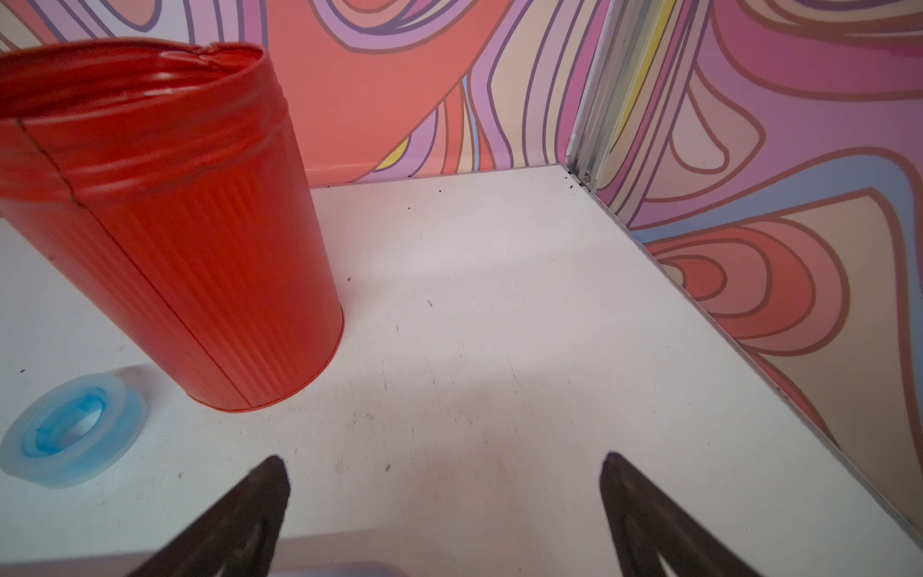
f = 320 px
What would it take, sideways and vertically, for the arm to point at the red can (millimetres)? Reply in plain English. About 102mm to the left and 54mm up.
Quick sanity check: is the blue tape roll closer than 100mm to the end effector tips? no
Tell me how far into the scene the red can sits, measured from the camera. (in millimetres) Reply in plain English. 119mm from the camera.
